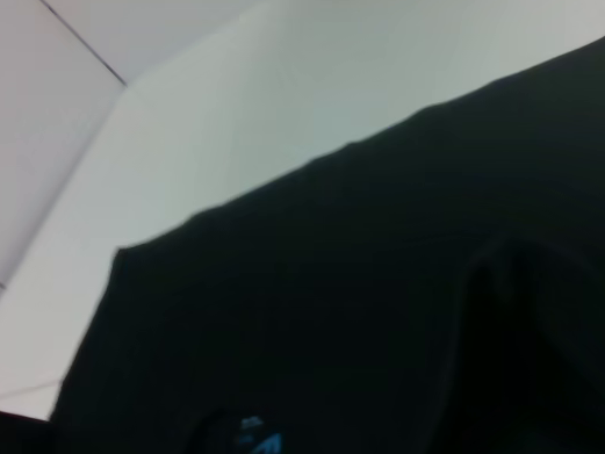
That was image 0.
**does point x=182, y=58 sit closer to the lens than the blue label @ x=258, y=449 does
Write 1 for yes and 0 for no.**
0

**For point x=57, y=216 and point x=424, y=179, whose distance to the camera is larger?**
That's point x=57, y=216.

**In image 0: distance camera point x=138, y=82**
Roughly 109.9 cm from the viewpoint.

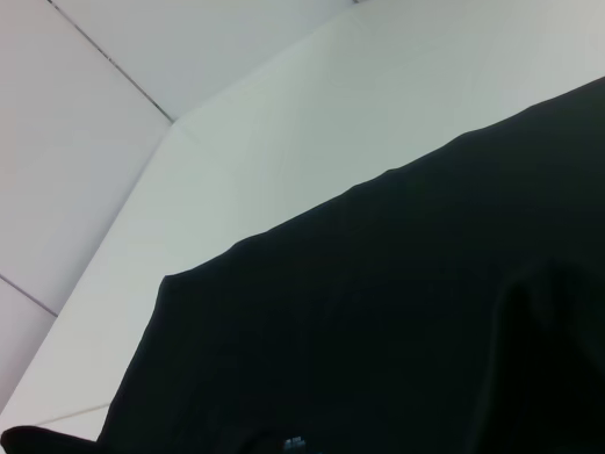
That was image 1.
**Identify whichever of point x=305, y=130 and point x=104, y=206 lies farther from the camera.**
The farther one is point x=104, y=206.

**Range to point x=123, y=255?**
Approximately 91.2 cm.

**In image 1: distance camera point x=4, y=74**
The camera is 96.4 cm from point x=4, y=74.

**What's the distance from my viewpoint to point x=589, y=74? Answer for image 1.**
Its depth is about 50.0 cm.

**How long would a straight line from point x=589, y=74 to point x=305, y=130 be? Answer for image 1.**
34.9 cm

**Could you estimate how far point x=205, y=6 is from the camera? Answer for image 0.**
The camera is 98.9 cm from point x=205, y=6.

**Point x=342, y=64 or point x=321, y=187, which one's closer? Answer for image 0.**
Point x=321, y=187 is the nearer one.

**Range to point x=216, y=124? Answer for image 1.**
About 101.0 cm.

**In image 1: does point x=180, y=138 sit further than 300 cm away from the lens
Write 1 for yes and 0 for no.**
0

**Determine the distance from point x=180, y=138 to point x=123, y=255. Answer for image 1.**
I'd say 24.3 cm.

